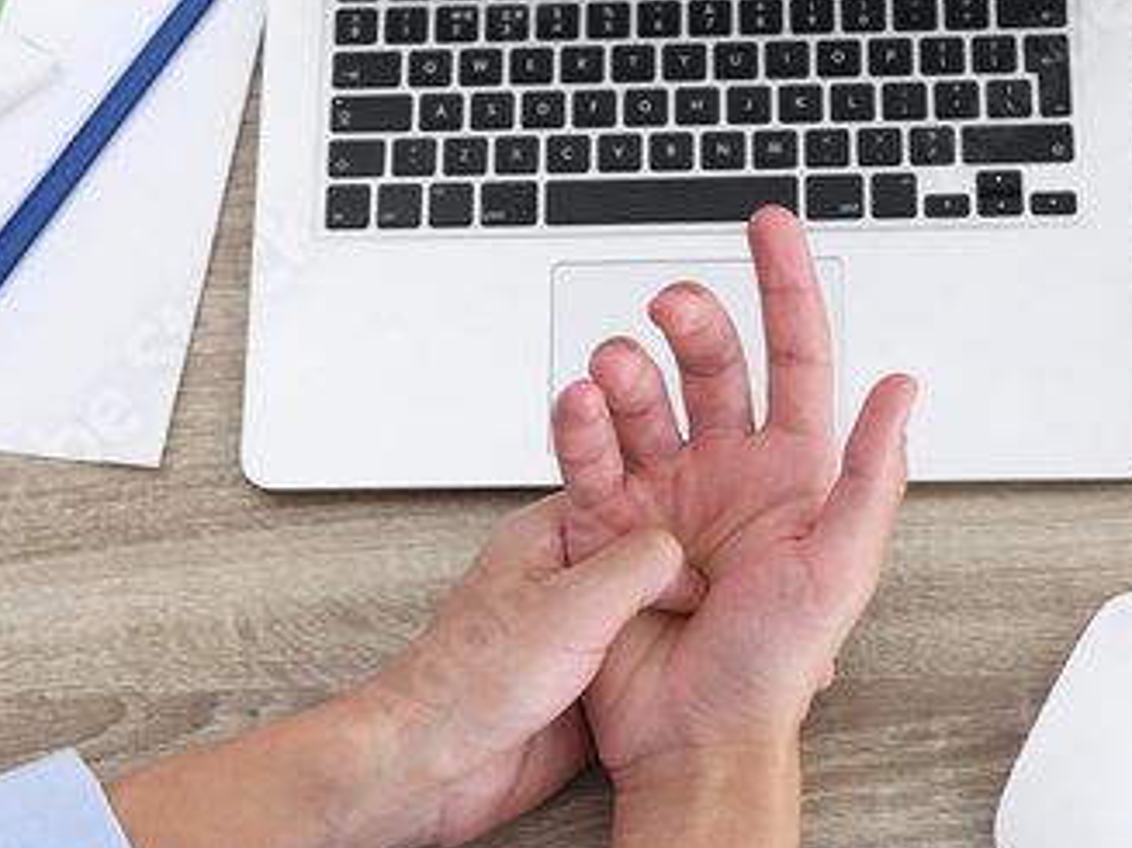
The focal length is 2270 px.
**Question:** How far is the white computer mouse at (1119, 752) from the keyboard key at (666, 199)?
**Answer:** Roughly 258 mm.

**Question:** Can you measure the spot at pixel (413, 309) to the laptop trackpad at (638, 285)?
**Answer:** Roughly 83 mm.

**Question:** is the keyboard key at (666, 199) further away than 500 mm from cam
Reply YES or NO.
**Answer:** YES.

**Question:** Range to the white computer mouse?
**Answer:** Roughly 763 mm.

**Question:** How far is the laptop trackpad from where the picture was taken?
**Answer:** Roughly 830 mm.

